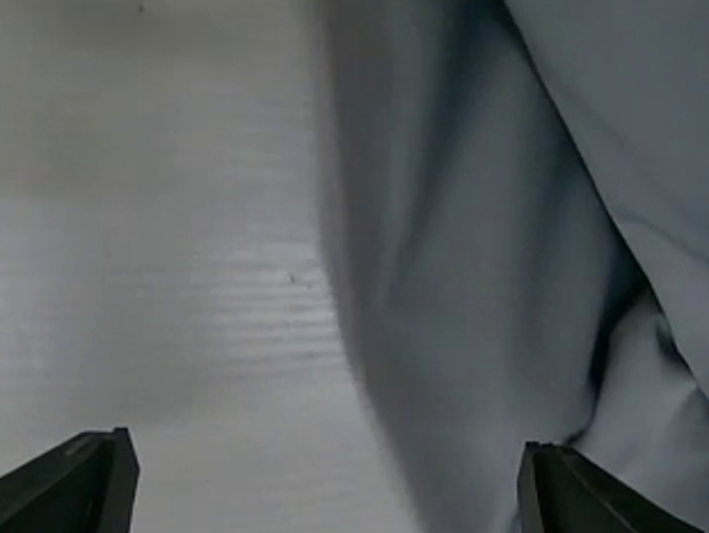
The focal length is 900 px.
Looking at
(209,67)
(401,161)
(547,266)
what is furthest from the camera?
(547,266)

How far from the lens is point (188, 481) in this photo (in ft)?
0.737

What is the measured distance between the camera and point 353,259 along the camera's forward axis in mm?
212

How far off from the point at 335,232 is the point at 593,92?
0.064 meters

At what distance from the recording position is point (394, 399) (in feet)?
0.752

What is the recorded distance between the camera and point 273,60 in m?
0.186

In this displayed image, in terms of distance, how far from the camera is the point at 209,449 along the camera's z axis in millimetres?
222

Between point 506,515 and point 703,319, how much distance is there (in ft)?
0.238

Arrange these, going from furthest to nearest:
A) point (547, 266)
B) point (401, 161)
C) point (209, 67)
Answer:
point (547, 266) → point (401, 161) → point (209, 67)

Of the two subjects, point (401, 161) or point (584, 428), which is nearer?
point (401, 161)

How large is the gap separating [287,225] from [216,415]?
0.052 m

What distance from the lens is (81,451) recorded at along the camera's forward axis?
5.34 inches

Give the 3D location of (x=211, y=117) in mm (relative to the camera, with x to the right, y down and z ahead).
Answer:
(-29, -30, 185)

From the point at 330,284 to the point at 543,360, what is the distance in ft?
0.196

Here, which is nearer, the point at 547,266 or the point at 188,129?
the point at 188,129

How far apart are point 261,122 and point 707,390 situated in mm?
142

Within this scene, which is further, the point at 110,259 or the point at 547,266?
the point at 547,266

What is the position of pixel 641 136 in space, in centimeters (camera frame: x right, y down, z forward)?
(6.2, -2.8, 19.6)

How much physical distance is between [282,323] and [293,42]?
6.5cm

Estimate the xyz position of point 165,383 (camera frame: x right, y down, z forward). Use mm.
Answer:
(-44, 27, 208)

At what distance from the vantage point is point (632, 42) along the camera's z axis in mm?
178

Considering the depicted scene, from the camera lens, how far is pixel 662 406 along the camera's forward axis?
0.249 metres

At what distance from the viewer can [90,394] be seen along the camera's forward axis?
0.202 m
